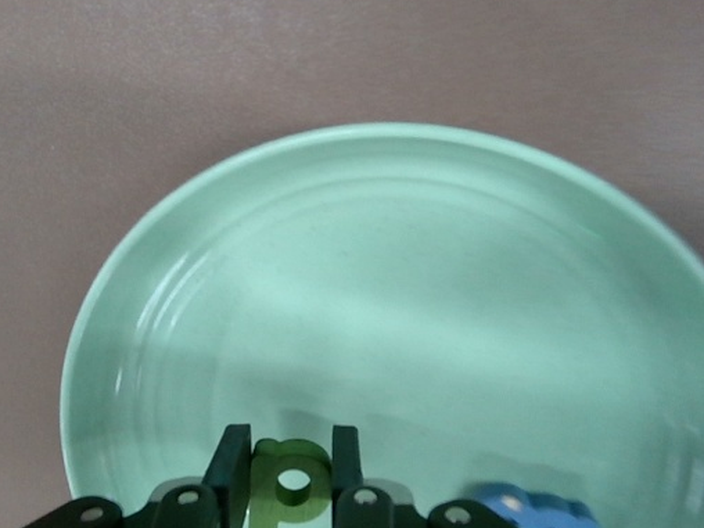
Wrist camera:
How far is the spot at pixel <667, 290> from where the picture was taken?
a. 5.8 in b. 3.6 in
a

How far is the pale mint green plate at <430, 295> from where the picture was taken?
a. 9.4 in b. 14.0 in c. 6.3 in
c

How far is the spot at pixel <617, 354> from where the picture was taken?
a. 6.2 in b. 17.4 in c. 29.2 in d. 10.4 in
a

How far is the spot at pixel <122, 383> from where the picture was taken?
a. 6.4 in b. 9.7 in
a

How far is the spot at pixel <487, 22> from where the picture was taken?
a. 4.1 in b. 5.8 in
b

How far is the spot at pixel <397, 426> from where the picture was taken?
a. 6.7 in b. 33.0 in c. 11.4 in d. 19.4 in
a

